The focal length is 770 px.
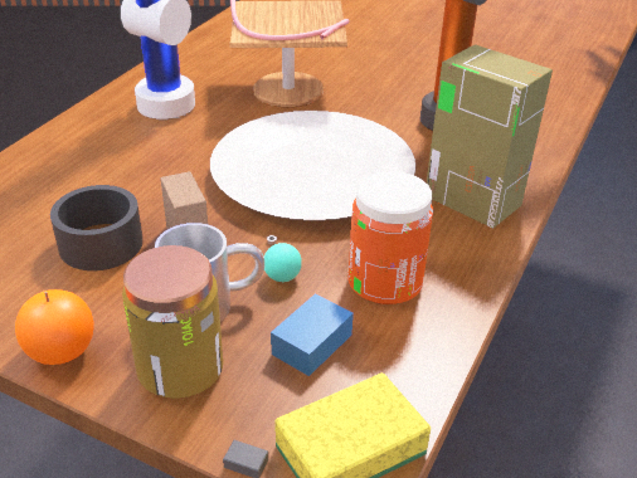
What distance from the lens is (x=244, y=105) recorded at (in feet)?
3.606

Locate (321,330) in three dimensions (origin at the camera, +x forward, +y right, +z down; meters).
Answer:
(0.697, 0.003, 0.083)

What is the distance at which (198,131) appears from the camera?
103.7cm

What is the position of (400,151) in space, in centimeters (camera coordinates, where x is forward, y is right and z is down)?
(96.8, 10.2, -10.9)

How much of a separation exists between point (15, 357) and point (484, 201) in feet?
1.698

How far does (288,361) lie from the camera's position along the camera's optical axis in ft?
2.290

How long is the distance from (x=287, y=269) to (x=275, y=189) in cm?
17.9

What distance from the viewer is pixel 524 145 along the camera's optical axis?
83.7 cm

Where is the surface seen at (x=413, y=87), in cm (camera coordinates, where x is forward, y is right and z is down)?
(114.9, 14.0, -22.4)

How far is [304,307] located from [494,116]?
285mm

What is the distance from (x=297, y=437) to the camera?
59.4cm

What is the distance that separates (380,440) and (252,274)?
229 mm

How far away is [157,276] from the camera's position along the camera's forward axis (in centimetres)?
61.6

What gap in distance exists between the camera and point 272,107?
3.590 feet

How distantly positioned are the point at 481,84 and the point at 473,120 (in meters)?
0.041

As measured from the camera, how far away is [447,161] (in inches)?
34.43

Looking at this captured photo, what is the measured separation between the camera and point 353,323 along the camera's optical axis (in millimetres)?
746
